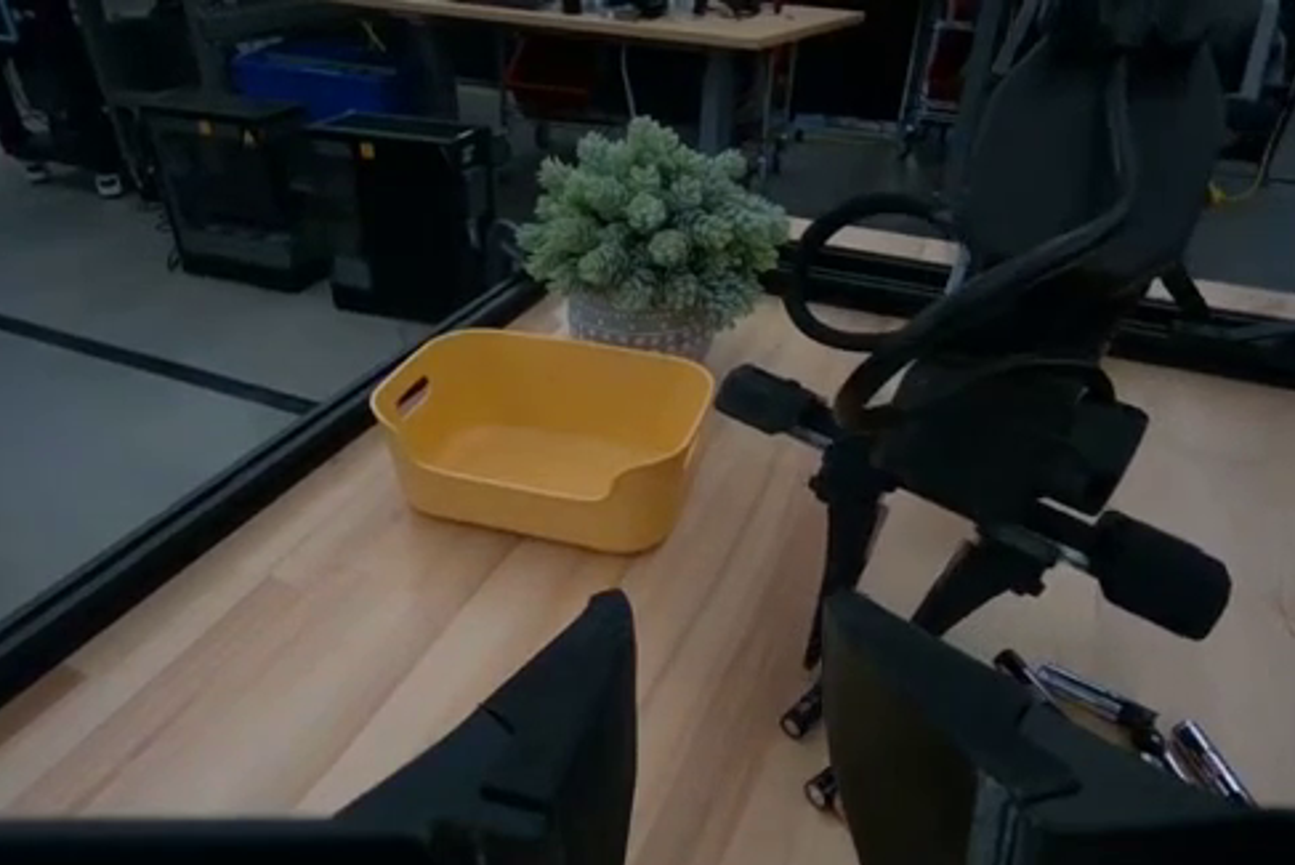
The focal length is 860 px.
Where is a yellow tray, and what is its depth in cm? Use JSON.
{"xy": [543, 427], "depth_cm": 48.2}
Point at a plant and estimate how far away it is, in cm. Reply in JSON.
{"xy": [650, 238], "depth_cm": 46.7}
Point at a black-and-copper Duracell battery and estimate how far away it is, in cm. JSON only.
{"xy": [1195, 749], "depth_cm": 31.0}
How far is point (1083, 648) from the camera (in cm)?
36.2
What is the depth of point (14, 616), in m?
0.341
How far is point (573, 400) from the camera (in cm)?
47.0
